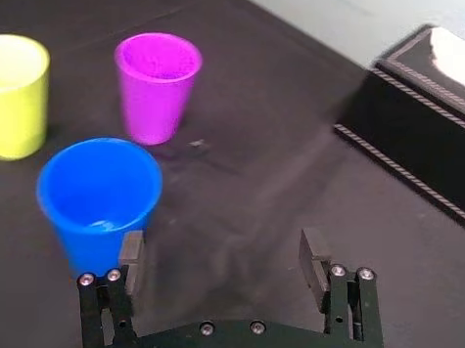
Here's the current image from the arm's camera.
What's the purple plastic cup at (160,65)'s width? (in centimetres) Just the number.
6.0
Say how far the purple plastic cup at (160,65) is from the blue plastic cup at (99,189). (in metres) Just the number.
0.131
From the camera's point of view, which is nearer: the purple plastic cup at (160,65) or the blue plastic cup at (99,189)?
blue plastic cup
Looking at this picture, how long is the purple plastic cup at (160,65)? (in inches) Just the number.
3.6
